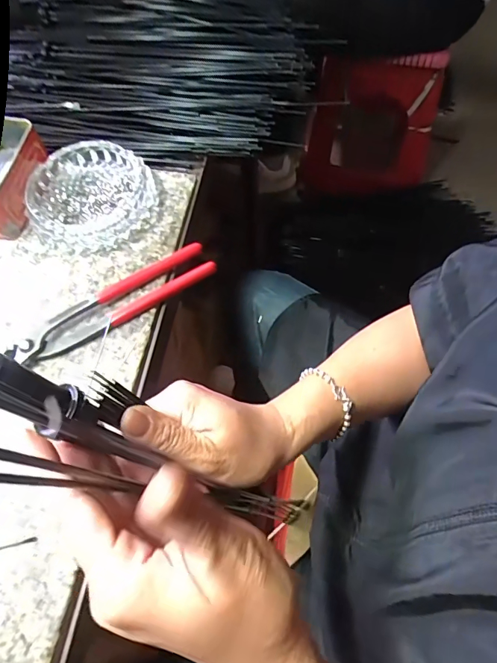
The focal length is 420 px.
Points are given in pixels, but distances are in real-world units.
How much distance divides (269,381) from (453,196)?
45.33 inches

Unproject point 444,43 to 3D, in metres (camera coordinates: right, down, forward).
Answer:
(0.536, -0.787, 1.144)

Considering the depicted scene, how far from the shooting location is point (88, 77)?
50.9 cm

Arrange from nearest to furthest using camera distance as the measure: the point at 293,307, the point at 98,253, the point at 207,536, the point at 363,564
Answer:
the point at 207,536 → the point at 363,564 → the point at 98,253 → the point at 293,307

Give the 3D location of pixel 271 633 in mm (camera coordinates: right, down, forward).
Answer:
(9, 114, 158)

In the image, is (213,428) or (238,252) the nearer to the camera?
(213,428)

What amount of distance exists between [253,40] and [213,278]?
0.709 m

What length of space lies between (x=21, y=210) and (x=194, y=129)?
20.7 cm

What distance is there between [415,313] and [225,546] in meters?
0.248

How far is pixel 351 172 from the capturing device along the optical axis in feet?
4.366

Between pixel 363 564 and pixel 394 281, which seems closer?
pixel 363 564

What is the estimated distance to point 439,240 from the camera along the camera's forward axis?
51.58 inches

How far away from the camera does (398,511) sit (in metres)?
0.313

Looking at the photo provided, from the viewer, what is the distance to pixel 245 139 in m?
0.470

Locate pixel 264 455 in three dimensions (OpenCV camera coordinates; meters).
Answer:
(0.009, 0.072, 0.244)

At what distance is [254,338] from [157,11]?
43.1 cm

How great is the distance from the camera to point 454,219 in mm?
1324

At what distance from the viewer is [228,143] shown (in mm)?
463

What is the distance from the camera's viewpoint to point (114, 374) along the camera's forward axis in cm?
35.6

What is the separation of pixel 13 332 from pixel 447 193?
4.464 ft

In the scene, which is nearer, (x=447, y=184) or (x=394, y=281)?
(x=394, y=281)

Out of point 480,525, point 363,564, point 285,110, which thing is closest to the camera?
point 480,525

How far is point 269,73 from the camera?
0.486 meters
